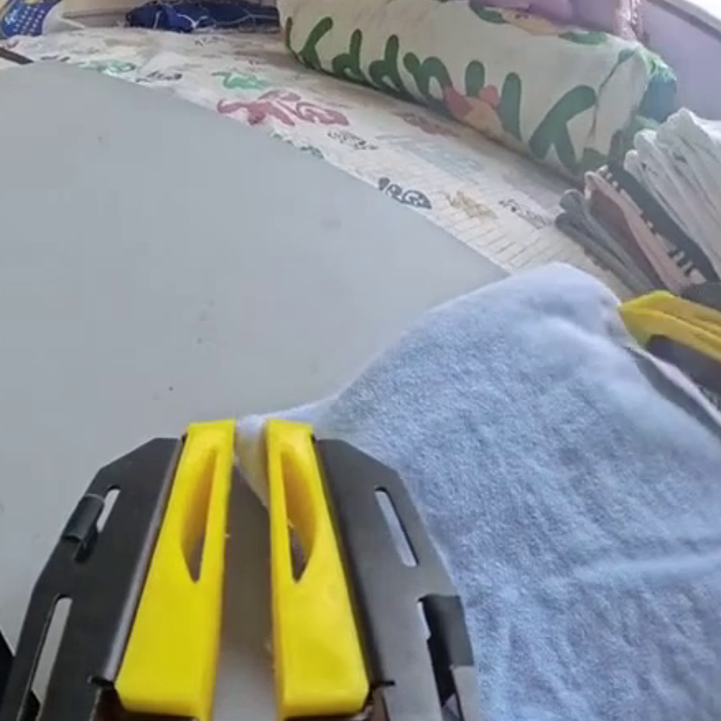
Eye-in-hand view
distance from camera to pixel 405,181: 0.539 m.
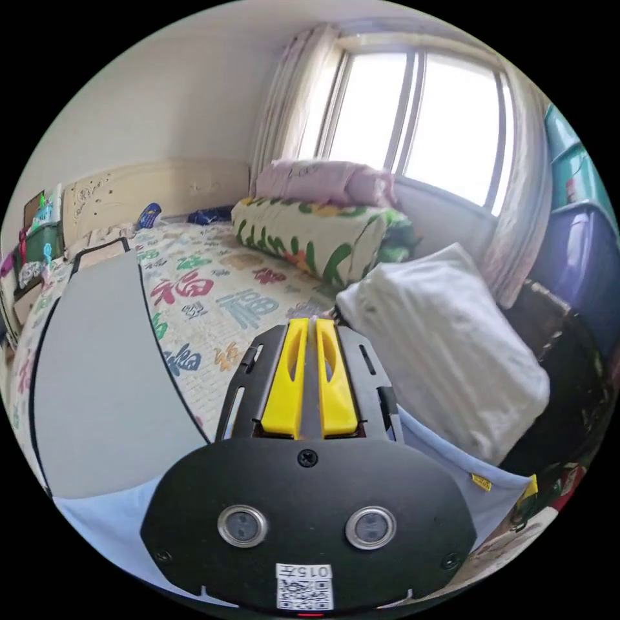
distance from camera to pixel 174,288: 0.458 m.
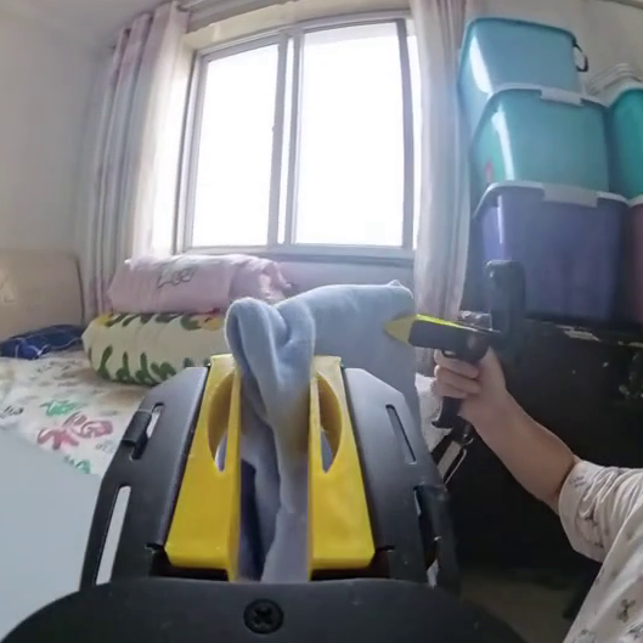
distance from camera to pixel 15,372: 1.070 m.
